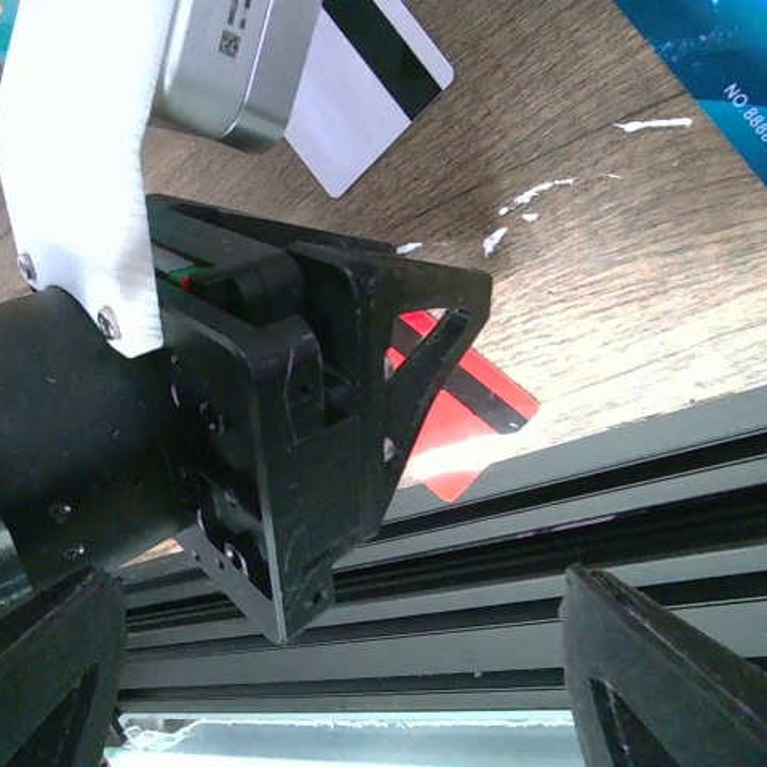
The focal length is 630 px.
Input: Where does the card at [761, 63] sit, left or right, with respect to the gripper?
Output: right
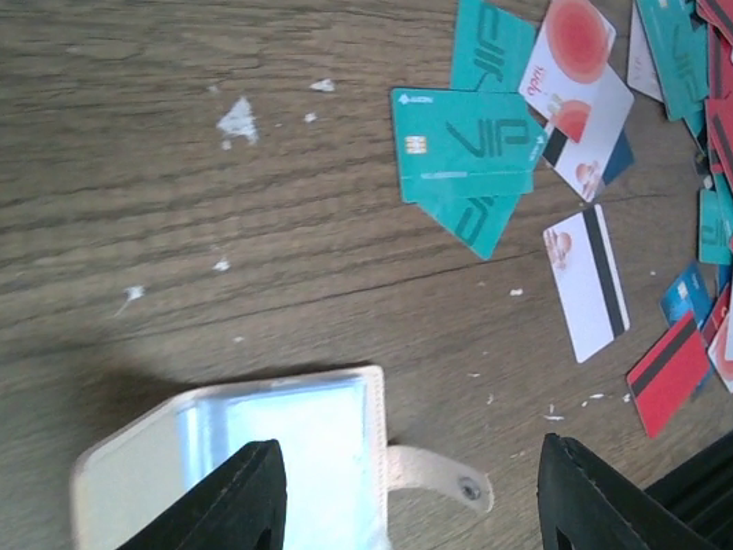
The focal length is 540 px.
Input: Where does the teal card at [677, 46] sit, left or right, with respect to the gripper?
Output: right
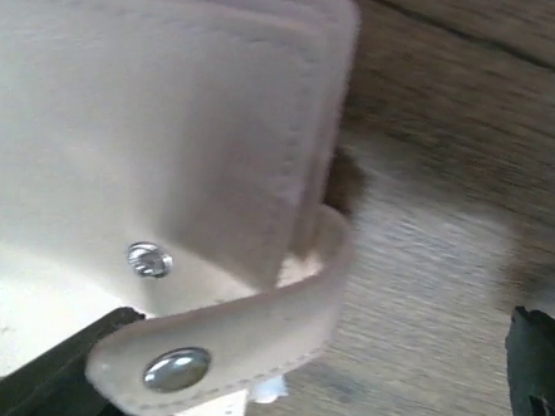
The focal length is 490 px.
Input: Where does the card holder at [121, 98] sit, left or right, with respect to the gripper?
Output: left
